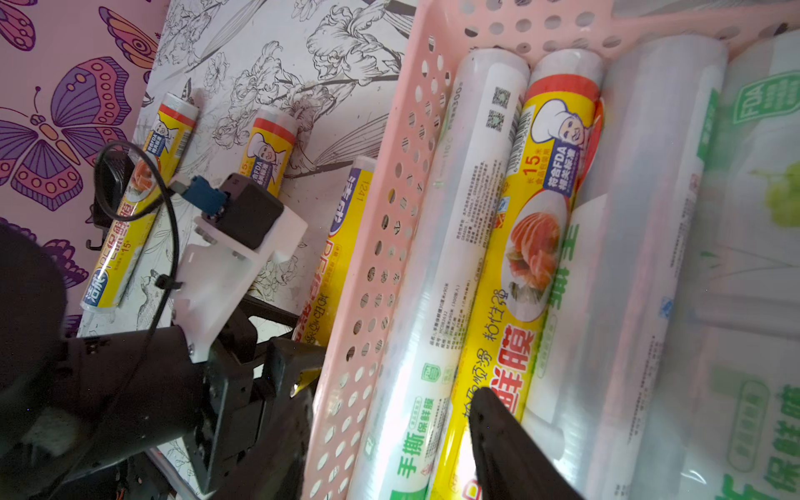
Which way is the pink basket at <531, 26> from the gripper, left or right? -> right
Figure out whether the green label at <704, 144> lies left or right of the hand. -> right
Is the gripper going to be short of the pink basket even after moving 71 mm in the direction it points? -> yes
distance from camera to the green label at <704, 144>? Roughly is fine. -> 129 mm
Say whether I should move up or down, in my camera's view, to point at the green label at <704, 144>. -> up
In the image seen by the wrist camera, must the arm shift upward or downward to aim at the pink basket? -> up
